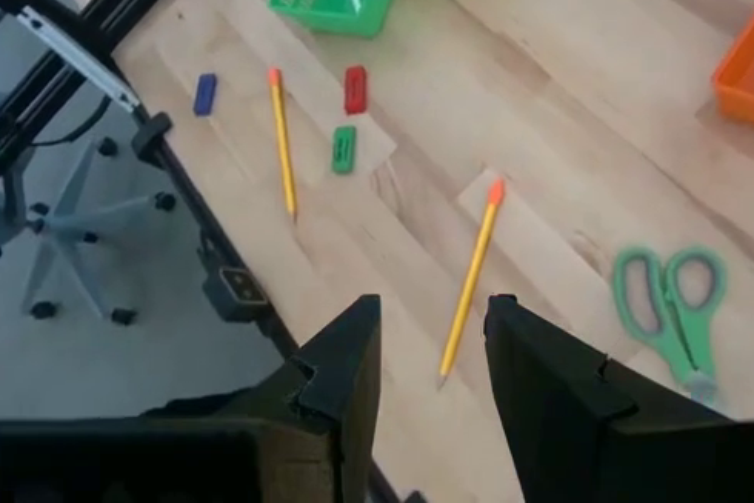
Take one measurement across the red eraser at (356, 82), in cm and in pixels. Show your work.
Real size ≈ 5.0 cm
Endpoints: (356, 66), (356, 113)
Apparent size = 113 - 66 = 47 px
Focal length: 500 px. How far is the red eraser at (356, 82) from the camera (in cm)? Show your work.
Distance from the camera = focal length × real size / apparent size = 500 × 5.0 / 47 = 53.2 cm
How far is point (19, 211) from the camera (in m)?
1.40
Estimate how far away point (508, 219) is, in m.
0.42
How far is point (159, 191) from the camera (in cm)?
169.4
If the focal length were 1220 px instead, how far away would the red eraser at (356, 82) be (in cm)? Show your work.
Distance from the camera = focal length × real size / apparent size = 1220 × 5.0 / 47 = 129.8 cm
